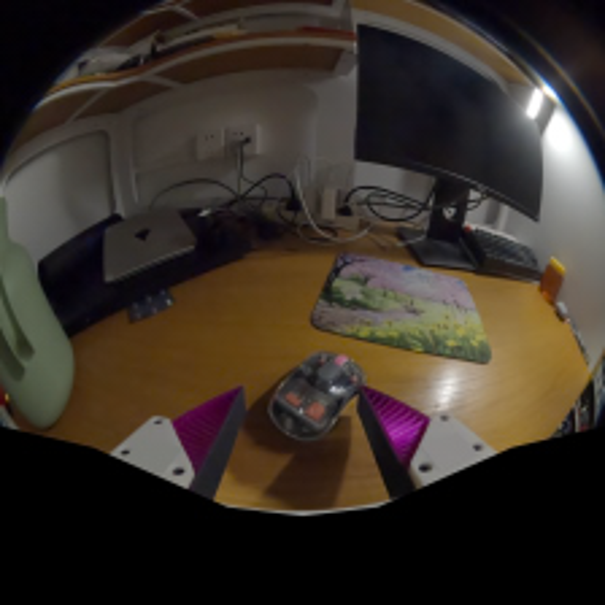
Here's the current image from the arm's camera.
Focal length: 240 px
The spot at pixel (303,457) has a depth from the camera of 16.4 centimetres.
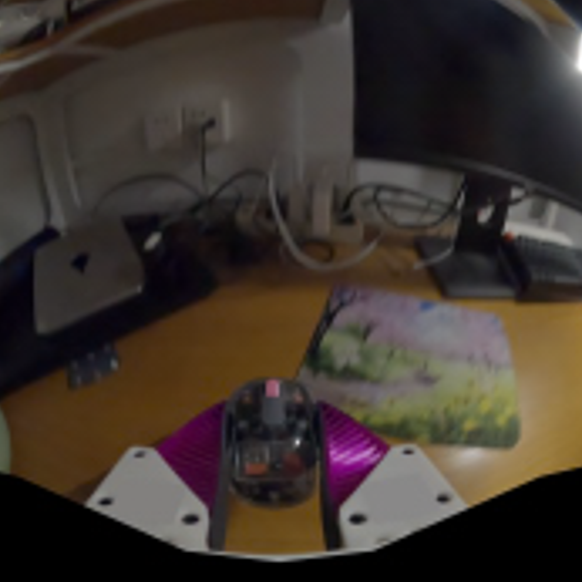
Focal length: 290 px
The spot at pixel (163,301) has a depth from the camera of 35.0 centimetres.
